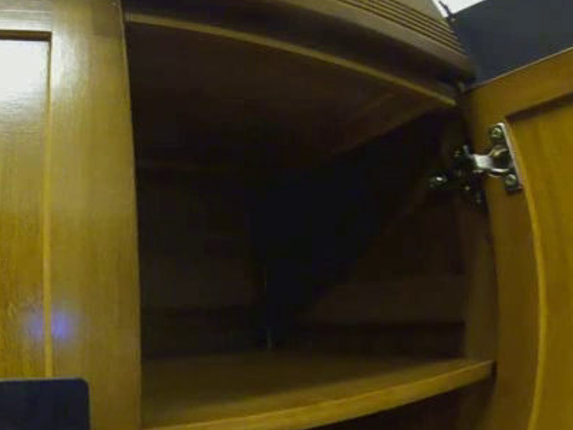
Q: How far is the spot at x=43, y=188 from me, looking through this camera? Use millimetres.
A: 139 millimetres
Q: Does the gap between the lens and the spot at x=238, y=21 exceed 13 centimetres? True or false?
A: true
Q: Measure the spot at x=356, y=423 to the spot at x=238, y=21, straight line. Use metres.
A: 0.43 metres
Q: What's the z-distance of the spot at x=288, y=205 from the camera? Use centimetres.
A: 56 centimetres
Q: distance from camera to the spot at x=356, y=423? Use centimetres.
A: 44 centimetres
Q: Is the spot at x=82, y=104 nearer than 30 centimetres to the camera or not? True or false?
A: true
